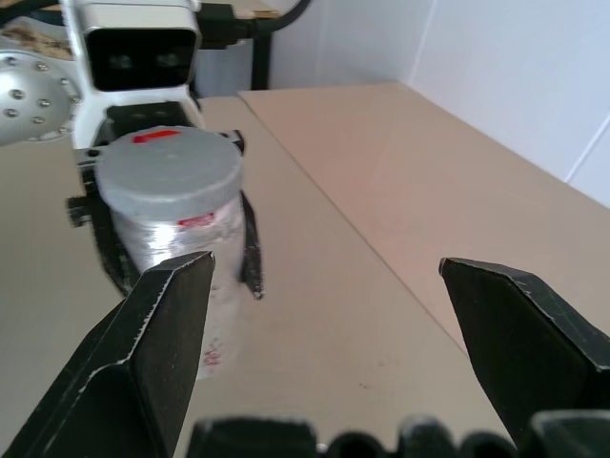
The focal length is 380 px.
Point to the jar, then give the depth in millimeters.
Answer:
(172, 230), 129 millimeters

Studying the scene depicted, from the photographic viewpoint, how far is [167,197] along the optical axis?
0.396ft

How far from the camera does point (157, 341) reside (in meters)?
0.065

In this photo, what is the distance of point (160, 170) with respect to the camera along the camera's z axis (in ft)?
0.426

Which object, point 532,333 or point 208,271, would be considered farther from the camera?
point 208,271

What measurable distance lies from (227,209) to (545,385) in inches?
4.12

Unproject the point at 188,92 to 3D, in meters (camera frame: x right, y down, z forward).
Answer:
(-0.057, -0.070, 0.190)

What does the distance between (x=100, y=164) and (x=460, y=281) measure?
12.3 centimetres

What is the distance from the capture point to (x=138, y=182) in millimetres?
125

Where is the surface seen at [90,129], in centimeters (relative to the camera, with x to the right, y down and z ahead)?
(-10.3, -4.9, 18.2)

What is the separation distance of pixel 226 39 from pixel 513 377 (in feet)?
0.568

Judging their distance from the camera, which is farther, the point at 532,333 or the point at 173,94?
the point at 173,94

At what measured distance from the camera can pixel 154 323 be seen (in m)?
0.064

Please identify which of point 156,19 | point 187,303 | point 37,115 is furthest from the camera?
point 37,115

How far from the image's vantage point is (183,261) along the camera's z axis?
8.7 centimetres

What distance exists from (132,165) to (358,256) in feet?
1.077

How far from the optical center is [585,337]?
61 millimetres

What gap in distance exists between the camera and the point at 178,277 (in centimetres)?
7.6
